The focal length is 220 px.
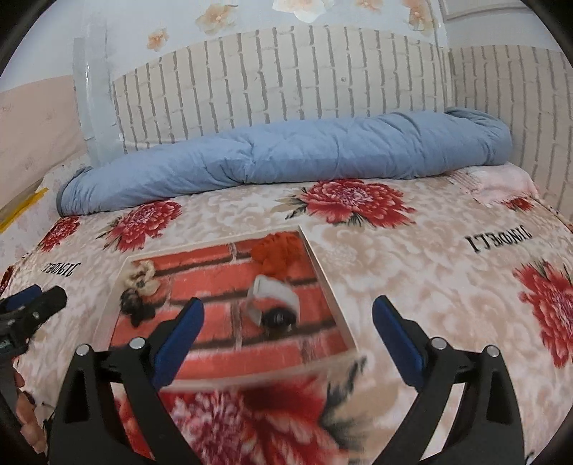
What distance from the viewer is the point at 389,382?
0.562 feet

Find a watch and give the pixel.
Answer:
(274, 304)

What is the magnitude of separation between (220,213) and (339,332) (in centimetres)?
39.2

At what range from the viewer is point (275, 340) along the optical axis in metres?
0.23

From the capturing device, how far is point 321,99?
2.823 feet

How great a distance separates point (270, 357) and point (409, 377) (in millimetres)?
185

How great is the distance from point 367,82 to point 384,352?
1.07 m

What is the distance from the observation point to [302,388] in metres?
0.18

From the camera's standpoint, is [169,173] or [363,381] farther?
[169,173]

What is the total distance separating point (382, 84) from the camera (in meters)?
0.80

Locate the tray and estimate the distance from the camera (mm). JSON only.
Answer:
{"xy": [331, 297], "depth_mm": 251}

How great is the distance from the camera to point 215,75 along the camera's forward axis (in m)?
0.77

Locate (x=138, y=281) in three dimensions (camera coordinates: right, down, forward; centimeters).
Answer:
(-24.3, 7.6, 29.6)

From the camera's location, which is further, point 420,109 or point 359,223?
point 420,109

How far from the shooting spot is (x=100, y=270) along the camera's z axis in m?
0.35

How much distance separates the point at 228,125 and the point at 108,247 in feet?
2.48

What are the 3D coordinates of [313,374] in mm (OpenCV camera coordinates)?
(28, 147, 197)

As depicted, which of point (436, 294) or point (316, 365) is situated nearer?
point (316, 365)

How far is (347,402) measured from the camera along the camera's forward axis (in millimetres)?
166
